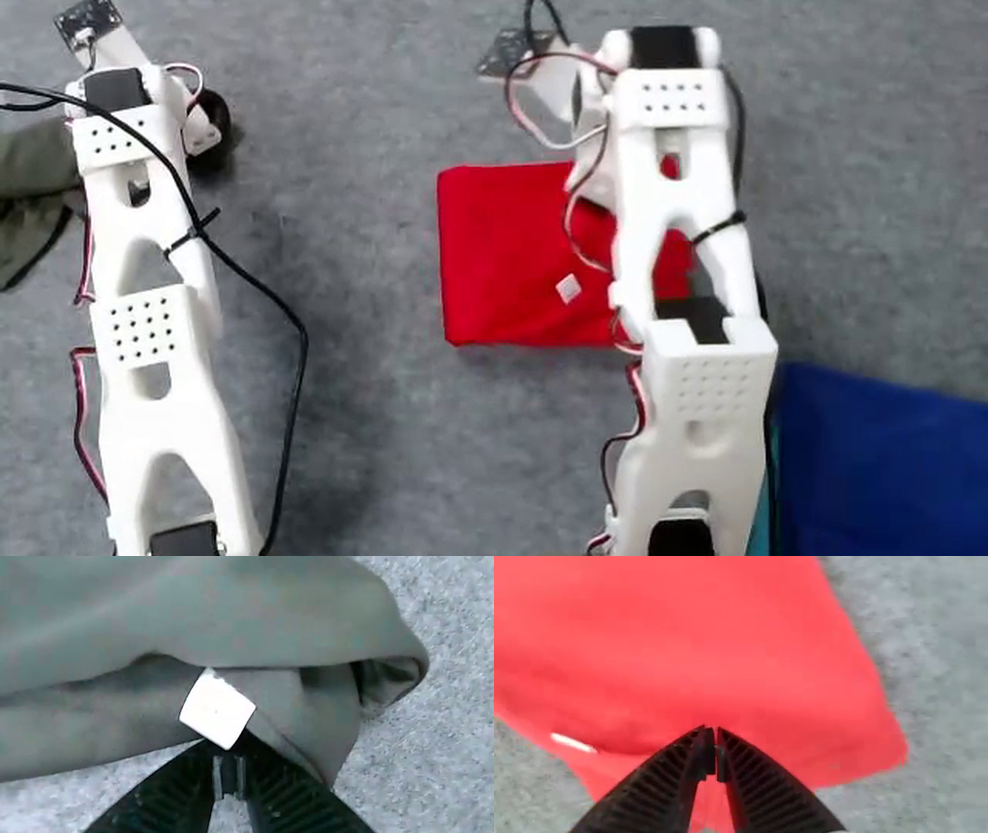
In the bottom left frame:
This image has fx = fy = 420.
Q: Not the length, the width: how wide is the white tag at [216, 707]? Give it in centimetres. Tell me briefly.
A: The span of the white tag at [216, 707] from edge to edge is 2.1 cm.
